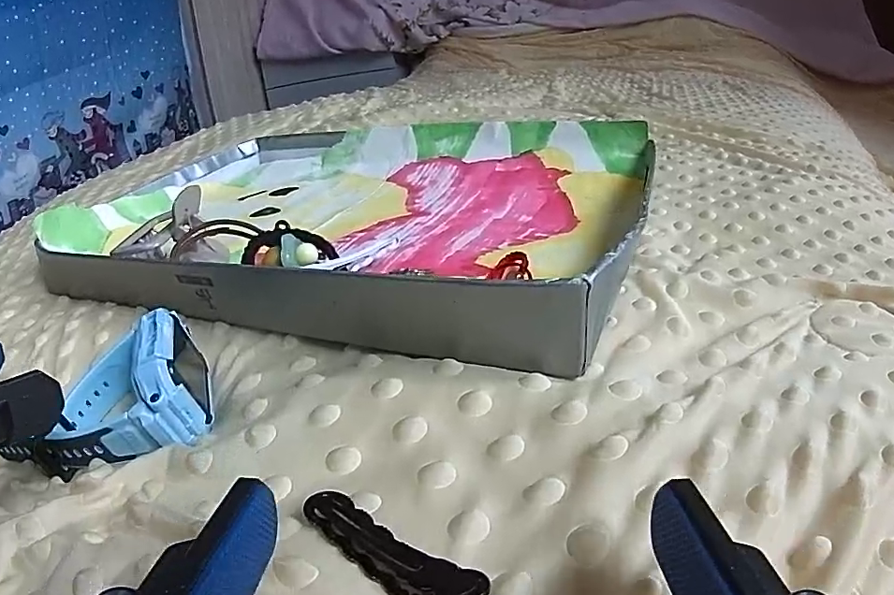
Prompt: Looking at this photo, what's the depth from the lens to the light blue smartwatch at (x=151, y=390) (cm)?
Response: 17.7

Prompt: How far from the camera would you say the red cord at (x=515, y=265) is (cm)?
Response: 25.8

